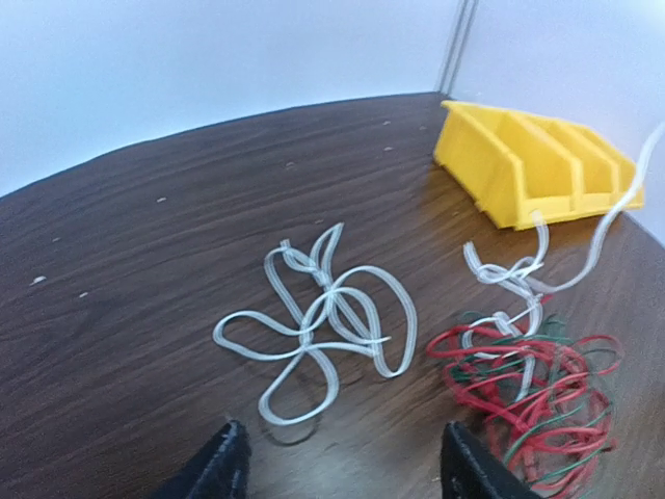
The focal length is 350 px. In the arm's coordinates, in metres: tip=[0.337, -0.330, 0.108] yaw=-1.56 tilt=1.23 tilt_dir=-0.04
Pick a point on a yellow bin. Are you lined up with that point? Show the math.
Yellow bin: at (506, 174)
Going straight down, the gripper lands at: (315, 488)
Gap right in the picture: about 0.170 m
Gap up in the picture: about 0.260 m
Picture right, in the arm's axes = (cos(yaw), sin(yaw)) = (cos(-1.56), sin(-1.56)) = (0.011, -1.000)
Picture up, in the arm's axes = (-sin(yaw), cos(yaw)) = (1.000, 0.011)
Move = gap right * picture right + gap up * picture up = 0.170 * (0.011, -1.000) + 0.260 * (1.000, 0.011) = (0.262, -0.167) m
New position = tip + move = (0.337, -0.330) + (0.262, -0.167) = (0.599, -0.497) m
Distance to move = sqrt(0.262^2 + (-0.167)^2) = 0.311 m
Lined up (within 0.02 m)? 0.311 >= 0.02, so no
